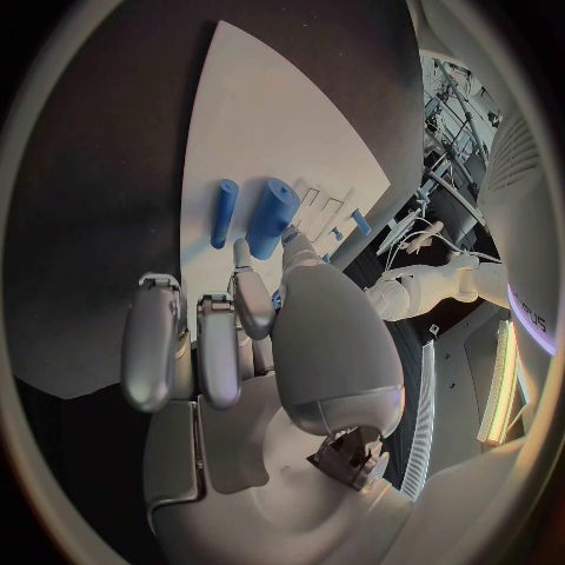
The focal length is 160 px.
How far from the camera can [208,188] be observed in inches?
4.04

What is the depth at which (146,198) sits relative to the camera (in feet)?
0.27

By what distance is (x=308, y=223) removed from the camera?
19.3 cm

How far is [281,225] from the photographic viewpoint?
132mm

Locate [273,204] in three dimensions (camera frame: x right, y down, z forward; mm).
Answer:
(-4, -49, 120)

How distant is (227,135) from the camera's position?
82 mm

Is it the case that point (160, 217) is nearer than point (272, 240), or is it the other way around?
point (160, 217)

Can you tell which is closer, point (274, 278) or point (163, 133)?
point (163, 133)

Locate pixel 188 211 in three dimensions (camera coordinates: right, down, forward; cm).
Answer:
(-6.8, -4.3, 10.5)

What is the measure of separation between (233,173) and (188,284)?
0.379 ft

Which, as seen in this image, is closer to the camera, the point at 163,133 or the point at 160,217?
the point at 163,133

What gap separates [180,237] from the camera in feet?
0.39

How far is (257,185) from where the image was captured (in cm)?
12.6

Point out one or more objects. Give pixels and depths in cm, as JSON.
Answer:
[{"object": "slimmer blue bar", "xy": [225, 211], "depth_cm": 10.8}]

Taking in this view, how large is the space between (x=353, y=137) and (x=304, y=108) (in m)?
0.08

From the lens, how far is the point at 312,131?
0.364 ft

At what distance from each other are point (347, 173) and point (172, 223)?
20.8 centimetres

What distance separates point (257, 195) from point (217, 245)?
0.165 ft
